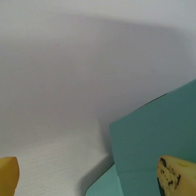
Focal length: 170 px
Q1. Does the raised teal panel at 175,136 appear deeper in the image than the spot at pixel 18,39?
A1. Nope.

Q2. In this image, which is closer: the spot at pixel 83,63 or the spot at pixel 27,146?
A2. In the comparison between the spot at pixel 83,63 and the spot at pixel 27,146, the closer to the camera is the spot at pixel 27,146.

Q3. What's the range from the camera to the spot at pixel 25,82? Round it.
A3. From the lens, the spot at pixel 25,82 is about 0.14 m away.

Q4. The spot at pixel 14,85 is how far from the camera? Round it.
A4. From where the picture was taken, the spot at pixel 14,85 is about 0.14 m away.

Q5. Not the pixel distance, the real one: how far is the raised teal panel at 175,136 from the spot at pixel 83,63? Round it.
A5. The segment joining the raised teal panel at 175,136 and the spot at pixel 83,63 has a length of 0.12 m.

